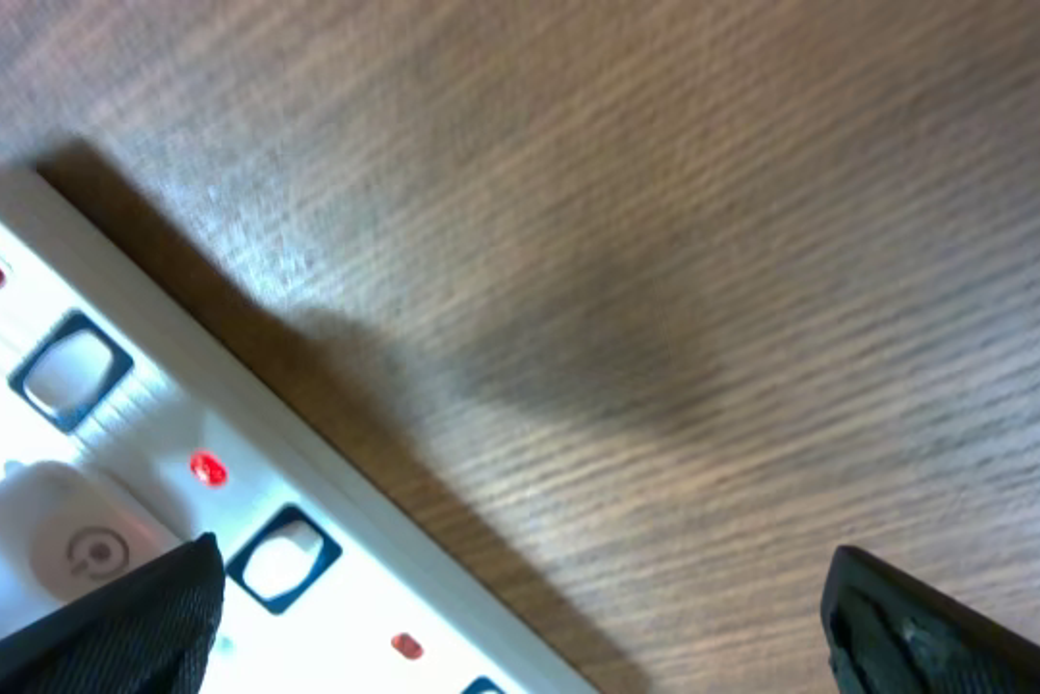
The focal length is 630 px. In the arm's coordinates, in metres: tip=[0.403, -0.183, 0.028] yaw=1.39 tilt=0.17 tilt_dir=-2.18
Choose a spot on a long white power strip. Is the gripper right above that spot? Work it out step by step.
Long white power strip: at (22, 276)
Going straight down, the gripper lands at: (551, 455)
Gap right in the picture ≈ -0.093 m
Gap up in the picture ≈ 0.039 m
Picture right, in the arm's axes = (cos(yaw), sin(yaw)) = (cos(1.39), sin(1.39)) = (0.180, 0.984)
Picture up, in the arm's axes = (-sin(yaw), cos(yaw)) = (-0.984, 0.180)
Move = gap right * picture right + gap up * picture up = -0.093 * (0.180, 0.984) + 0.039 * (-0.984, 0.180) = (-0.055, -0.084) m
New position = tip + move = (0.403, -0.183) + (-0.055, -0.084) = (0.348, -0.267) m
Length of the move = sqrt((-0.055)^2 + (-0.084)^2) = 0.100 m
Lined up (within 0.02 m)? 0.100 >= 0.02, so no
